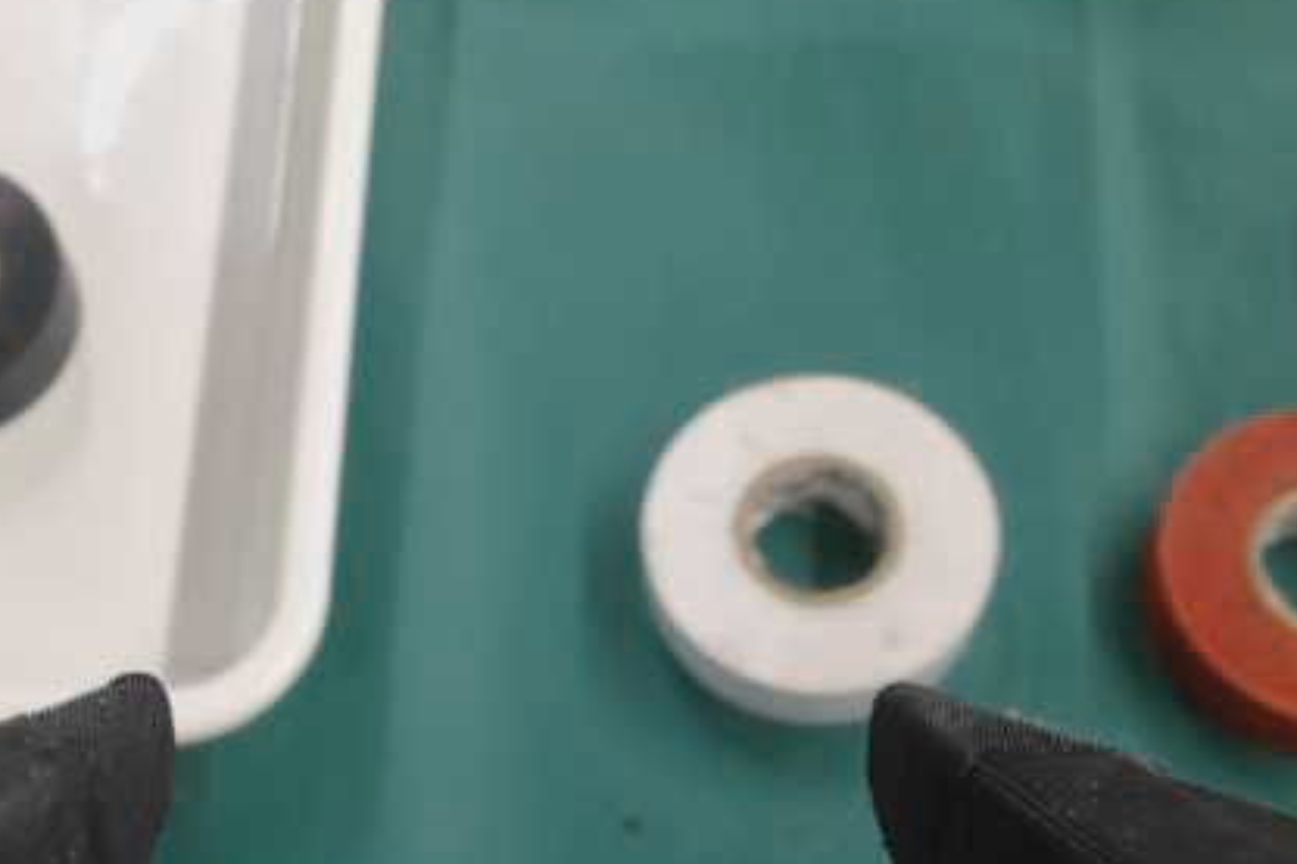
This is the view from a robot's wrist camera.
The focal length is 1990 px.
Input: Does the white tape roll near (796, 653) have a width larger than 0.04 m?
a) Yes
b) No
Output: a
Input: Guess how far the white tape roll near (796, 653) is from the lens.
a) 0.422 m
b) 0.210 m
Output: a
